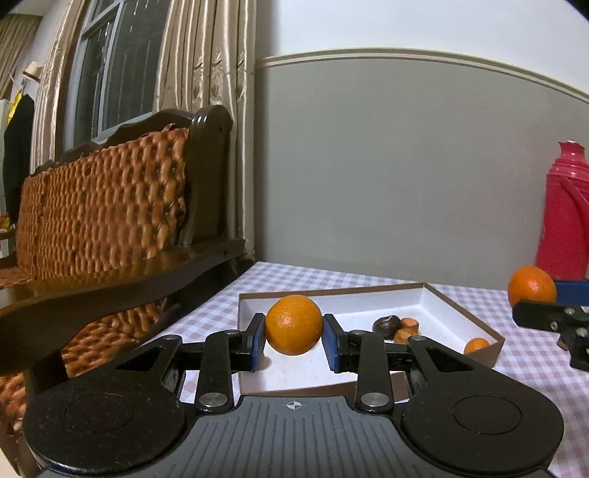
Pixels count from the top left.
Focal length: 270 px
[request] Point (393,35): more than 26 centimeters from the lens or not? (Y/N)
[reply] Y
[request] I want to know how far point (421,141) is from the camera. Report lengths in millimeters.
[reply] Roughly 545 millimeters.
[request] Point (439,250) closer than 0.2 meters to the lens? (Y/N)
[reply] N
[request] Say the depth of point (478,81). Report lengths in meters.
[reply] About 0.448 meters from the camera.
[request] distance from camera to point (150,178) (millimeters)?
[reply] Maybe 585 millimeters.
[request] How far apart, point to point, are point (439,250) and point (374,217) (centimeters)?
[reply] About 17.7 centimeters.
